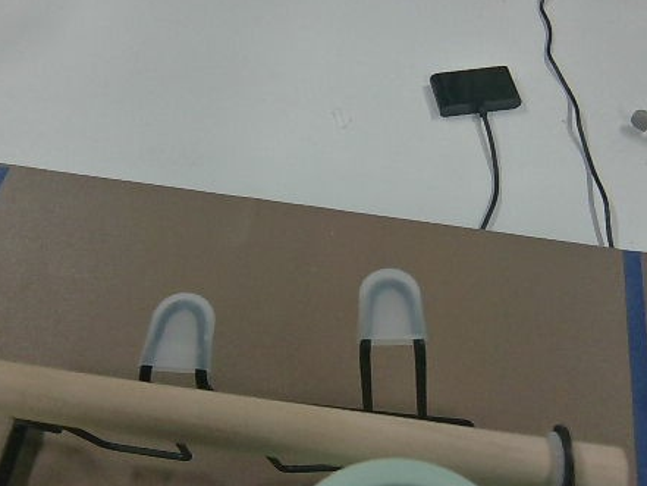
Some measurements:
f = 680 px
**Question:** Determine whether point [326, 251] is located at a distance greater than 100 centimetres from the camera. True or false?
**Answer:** False.

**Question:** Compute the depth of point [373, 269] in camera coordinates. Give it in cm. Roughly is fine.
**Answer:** 40 centimetres.

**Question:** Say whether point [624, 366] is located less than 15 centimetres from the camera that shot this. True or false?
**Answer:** False.

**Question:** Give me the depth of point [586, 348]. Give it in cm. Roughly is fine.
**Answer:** 37 centimetres.

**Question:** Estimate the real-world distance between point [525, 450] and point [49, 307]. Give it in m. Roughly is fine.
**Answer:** 0.31 metres.

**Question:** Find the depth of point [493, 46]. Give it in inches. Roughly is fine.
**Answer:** 26 inches.

